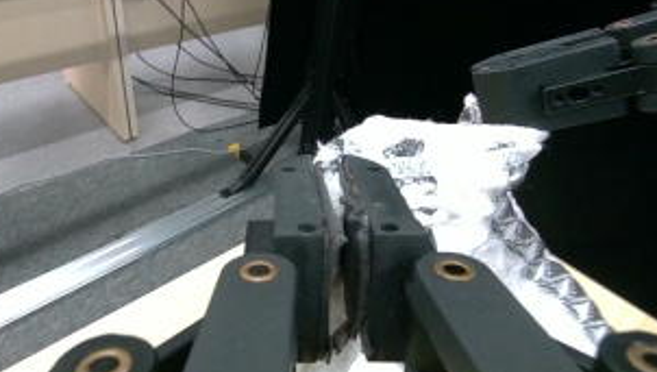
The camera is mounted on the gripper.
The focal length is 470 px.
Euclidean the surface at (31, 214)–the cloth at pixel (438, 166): 1.5 m.
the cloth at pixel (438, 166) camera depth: 0.1 m.
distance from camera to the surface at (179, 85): 2.0 m.
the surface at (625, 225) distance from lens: 1.0 m.
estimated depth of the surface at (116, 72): 1.4 m.
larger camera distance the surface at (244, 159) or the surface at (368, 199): The surface at (244, 159).
